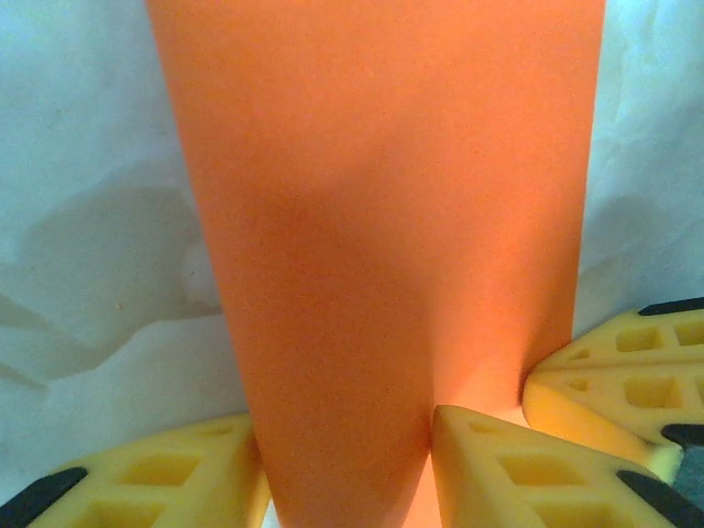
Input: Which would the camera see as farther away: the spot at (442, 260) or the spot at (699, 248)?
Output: spot at (699, 248)
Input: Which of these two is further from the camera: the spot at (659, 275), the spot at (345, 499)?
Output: spot at (659, 275)
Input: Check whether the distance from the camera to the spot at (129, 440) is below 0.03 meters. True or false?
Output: False
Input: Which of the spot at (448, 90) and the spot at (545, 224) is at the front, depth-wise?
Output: spot at (448, 90)
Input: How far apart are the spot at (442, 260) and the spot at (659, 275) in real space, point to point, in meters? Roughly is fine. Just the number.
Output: 0.08
